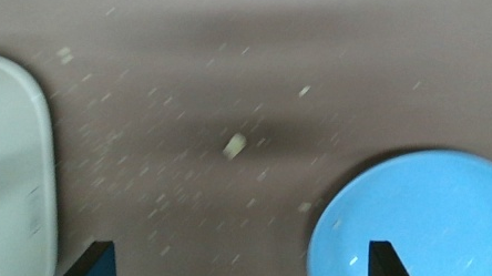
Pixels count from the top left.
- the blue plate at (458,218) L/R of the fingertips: right
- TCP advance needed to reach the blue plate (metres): 0.209
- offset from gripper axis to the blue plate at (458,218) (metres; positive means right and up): (0.176, -0.073)
